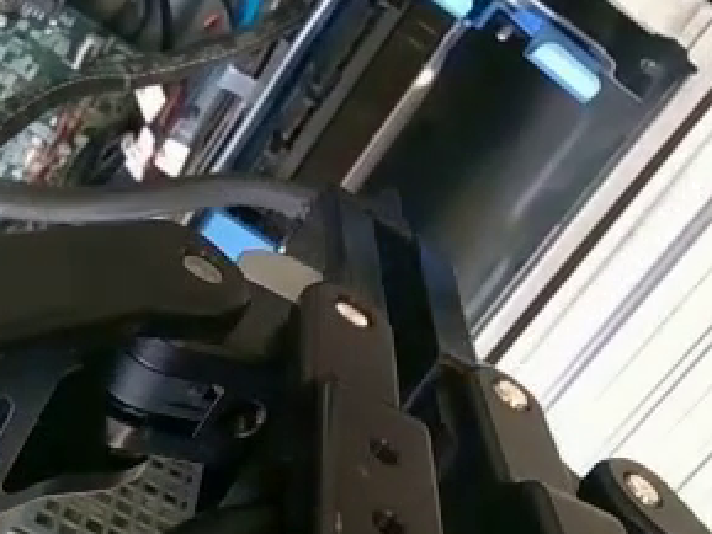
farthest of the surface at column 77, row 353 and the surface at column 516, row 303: The surface at column 516, row 303
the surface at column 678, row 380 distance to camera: 16.5 inches
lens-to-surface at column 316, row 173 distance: 8.7 inches
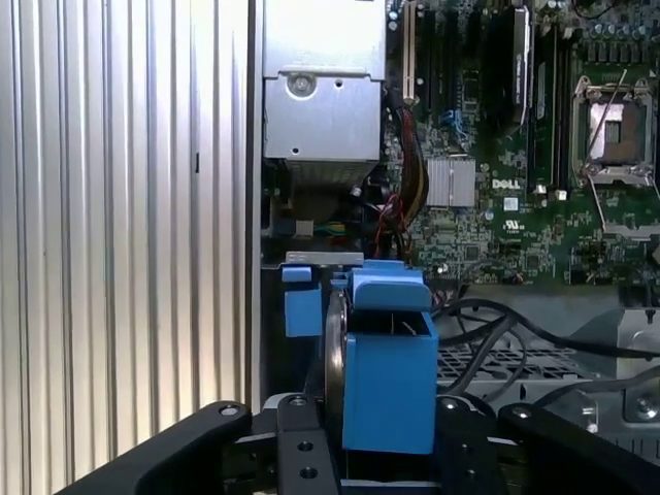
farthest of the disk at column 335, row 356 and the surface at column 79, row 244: The surface at column 79, row 244
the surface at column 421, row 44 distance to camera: 14.3 inches
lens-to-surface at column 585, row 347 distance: 12.8 inches
